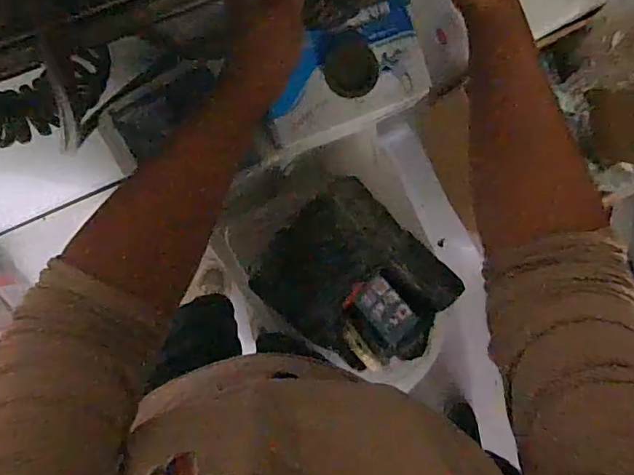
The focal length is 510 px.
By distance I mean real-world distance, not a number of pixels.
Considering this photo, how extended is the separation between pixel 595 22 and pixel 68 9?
0.709 metres

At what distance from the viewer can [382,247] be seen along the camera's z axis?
85.2 cm

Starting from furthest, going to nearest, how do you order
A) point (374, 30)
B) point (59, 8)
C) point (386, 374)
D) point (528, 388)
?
point (386, 374) → point (374, 30) → point (528, 388) → point (59, 8)

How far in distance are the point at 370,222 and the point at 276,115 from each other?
0.316m

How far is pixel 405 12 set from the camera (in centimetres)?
57.1

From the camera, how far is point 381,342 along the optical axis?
854 mm

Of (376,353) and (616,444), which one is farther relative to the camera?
(376,353)

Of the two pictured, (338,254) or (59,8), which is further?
(338,254)

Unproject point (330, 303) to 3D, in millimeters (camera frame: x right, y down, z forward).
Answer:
(23, 110, 841)

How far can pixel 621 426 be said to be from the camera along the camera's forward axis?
0.269m

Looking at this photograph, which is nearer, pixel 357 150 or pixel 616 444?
pixel 616 444

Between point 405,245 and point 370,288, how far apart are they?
0.316 ft

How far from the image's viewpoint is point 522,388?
31.1 cm

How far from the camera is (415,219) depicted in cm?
97.8

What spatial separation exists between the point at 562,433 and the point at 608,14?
639 millimetres

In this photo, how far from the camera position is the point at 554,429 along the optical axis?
0.949 ft

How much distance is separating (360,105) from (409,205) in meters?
0.414

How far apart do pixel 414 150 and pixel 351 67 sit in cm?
39.1

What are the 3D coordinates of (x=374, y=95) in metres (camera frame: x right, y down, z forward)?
(0.068, -0.166, 0.592)

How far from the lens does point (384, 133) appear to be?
0.950 metres

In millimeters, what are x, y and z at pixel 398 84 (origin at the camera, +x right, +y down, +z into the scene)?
(96, -179, 591)

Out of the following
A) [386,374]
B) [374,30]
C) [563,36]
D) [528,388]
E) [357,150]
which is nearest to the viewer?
[528,388]

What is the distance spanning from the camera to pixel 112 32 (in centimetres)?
29.0
